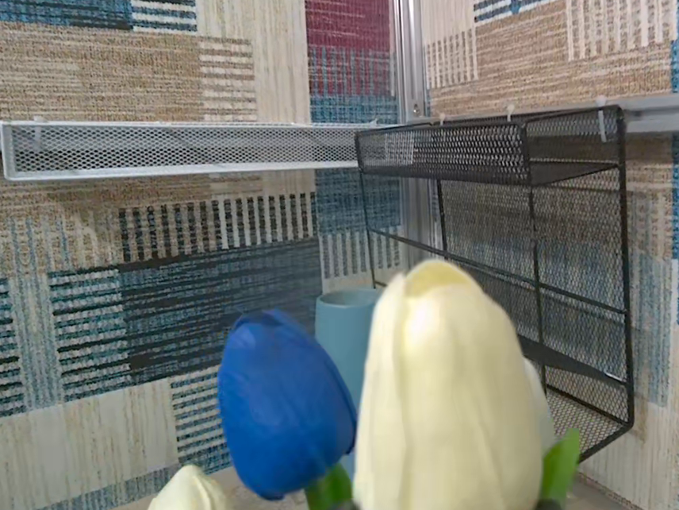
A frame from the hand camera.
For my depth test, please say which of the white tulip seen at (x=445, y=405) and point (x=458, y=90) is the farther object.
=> point (x=458, y=90)
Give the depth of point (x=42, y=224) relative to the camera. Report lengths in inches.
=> 26.4
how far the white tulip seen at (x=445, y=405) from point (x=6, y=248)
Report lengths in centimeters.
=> 68.4
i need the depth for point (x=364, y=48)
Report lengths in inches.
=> 31.2
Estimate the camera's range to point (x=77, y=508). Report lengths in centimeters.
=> 72.9
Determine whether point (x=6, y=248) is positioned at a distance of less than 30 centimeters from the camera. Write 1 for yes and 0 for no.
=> 0
